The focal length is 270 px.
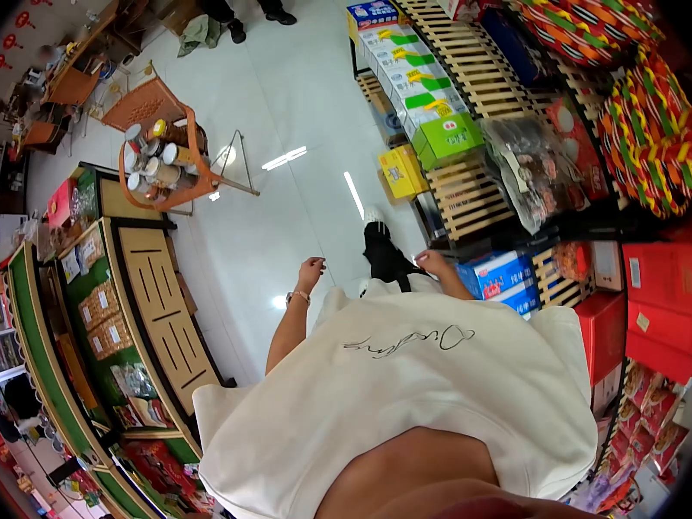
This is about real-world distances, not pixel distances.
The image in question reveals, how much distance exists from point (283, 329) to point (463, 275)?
26.32 inches

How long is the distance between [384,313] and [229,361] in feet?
5.26

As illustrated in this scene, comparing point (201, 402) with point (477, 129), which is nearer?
point (201, 402)

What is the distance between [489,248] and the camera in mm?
944

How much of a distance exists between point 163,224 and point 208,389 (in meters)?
1.61

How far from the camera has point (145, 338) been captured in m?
0.97

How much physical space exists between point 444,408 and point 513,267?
31.06 inches

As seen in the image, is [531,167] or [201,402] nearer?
[201,402]

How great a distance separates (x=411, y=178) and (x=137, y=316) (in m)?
1.49

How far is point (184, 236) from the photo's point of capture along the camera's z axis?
5.152 ft

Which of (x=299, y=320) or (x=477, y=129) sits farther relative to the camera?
(x=477, y=129)

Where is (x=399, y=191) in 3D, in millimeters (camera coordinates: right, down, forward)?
(244, -308, 1169)

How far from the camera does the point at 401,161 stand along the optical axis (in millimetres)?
1175

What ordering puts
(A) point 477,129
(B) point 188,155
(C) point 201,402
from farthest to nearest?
1. (B) point 188,155
2. (A) point 477,129
3. (C) point 201,402

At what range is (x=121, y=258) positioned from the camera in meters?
1.01

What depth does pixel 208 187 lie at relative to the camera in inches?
42.40

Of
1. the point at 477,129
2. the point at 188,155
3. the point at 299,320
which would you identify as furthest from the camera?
the point at 188,155

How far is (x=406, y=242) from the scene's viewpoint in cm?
143.0

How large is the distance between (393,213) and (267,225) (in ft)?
2.38

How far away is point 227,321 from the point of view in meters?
1.59

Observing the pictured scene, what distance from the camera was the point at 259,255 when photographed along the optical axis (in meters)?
1.56

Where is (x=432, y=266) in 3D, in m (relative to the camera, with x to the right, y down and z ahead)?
(0.228, 0.018, 0.670)

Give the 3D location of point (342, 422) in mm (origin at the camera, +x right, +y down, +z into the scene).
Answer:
(-2, 134, 189)
